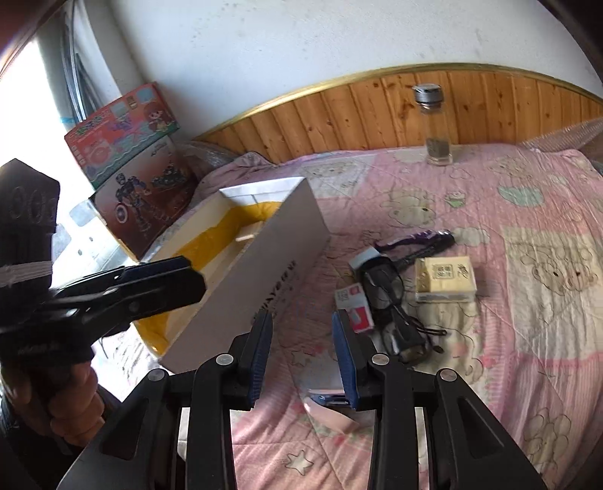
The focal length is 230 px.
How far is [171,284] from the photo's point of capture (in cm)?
9.7

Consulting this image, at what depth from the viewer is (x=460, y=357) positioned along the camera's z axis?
0.593 feet

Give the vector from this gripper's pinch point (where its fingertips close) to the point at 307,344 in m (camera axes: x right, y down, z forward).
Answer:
(0.007, 0.072, 0.142)

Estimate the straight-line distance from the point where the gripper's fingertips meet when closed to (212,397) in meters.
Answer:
0.077

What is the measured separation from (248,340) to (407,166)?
0.532 meters

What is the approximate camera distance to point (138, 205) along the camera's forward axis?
28.10 inches

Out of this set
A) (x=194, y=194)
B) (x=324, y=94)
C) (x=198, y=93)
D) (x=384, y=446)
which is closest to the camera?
(x=384, y=446)

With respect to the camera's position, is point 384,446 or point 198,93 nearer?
point 384,446

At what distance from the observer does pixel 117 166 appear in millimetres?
627

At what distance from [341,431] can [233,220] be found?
0.444 m

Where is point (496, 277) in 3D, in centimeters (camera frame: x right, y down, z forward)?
(24.7, 2.8, 21.6)

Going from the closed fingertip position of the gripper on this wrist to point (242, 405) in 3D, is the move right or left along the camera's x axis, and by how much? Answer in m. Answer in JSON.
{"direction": "left", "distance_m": 0.021}

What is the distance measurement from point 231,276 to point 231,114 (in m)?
0.740

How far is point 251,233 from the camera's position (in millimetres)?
420

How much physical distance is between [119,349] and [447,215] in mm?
755

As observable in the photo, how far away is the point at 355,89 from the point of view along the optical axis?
1.637 feet

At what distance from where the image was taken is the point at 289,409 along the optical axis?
0.704 feet

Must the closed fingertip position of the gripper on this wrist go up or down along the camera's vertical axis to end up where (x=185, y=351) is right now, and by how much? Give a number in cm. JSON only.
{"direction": "down", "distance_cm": 5.7}

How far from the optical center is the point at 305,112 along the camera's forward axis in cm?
61.2

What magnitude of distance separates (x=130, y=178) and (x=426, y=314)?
977mm

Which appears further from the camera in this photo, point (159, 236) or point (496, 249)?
point (159, 236)

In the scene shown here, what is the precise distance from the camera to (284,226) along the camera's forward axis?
1.008ft

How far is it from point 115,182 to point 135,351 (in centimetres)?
62.5

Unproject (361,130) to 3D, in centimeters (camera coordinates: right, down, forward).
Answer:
(17.4, -36.3, 58.9)

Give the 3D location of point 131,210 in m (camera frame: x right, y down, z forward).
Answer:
(-0.640, -0.170, 0.690)

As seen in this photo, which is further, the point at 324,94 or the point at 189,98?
the point at 189,98

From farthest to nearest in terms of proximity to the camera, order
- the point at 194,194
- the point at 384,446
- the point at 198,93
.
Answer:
the point at 194,194, the point at 198,93, the point at 384,446
